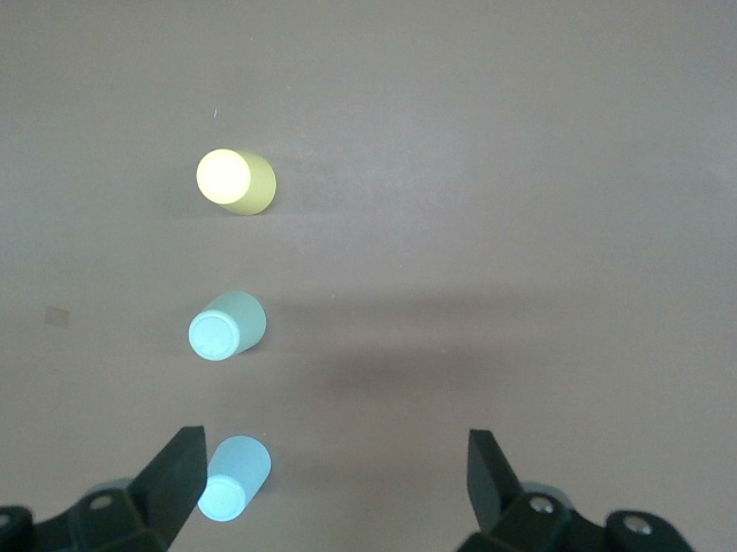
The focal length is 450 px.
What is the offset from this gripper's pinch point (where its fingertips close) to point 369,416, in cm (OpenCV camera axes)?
(0.8, 12.0, 41.2)

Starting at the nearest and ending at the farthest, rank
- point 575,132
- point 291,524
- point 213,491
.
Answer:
point 213,491 → point 575,132 → point 291,524

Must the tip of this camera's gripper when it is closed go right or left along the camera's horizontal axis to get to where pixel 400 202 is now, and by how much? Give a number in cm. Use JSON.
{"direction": "right", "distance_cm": 4.6}

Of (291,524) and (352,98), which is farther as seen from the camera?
(291,524)

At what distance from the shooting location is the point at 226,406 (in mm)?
576

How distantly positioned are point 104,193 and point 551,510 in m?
0.599

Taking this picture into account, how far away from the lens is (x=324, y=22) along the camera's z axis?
52.0 cm

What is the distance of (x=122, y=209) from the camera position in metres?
0.547

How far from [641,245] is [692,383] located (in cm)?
19.4

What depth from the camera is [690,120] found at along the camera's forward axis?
52.9 centimetres

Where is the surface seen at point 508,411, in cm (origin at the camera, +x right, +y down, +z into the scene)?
(17.7, 17.2, 57.3)

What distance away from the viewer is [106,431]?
0.581 meters

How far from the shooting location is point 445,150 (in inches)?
21.10

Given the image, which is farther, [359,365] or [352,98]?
[359,365]

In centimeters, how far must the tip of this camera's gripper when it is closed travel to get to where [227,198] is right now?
36.0

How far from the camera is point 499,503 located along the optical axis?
0.374 feet

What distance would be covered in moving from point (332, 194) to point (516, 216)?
227mm

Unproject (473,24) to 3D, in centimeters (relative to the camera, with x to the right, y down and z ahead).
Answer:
(12.0, -29.7, 51.9)

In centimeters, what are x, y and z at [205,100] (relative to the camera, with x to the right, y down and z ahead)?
(-19.9, -21.3, 53.1)

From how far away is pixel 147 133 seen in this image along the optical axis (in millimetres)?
536

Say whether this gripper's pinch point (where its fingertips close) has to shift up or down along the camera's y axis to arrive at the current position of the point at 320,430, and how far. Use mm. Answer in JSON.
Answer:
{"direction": "down", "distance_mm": 139}

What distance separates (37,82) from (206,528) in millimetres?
604

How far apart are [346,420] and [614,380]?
349 millimetres

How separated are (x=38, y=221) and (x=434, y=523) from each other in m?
0.641

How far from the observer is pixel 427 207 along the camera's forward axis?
544mm

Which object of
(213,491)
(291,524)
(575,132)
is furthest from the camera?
(291,524)

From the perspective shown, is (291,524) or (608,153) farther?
(291,524)
